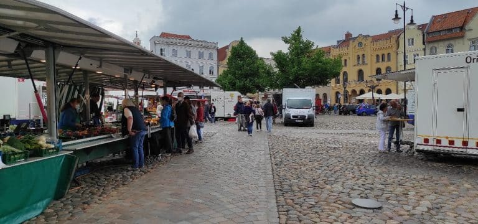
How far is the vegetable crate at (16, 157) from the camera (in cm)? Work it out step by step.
Edges: (1, 157), (28, 157)
Actual size ≈ 34.4 cm
Size in pixels = 28 − 1 = 27 px
Focal length ≈ 360 px
Distance from the camera = focal length × actual size ÷ size in pixels = 360 × 34.4 ÷ 27 = 458.7 cm
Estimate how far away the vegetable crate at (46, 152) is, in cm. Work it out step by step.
Edges: (32, 153), (59, 150)
Actual size ≈ 38.8 cm
Size in pixels = √((59 − 32)² + (153 − 150)²) = 27 px
Distance from the camera = focal length × actual size ÷ size in pixels = 360 × 38.8 ÷ 27 = 517.3 cm
